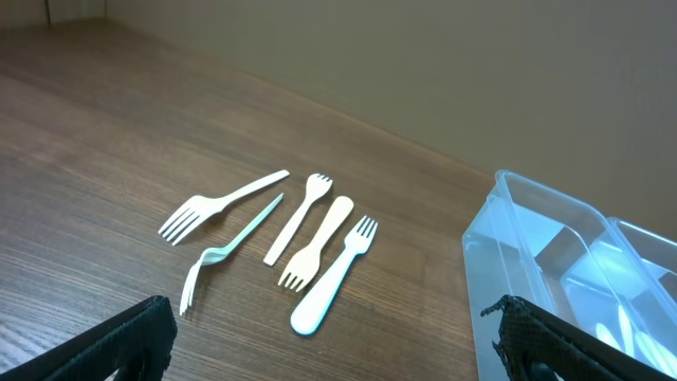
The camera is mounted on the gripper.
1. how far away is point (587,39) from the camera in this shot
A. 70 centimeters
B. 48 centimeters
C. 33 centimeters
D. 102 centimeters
B
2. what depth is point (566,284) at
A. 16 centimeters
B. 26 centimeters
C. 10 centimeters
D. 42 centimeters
D
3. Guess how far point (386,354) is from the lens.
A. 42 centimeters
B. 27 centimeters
B
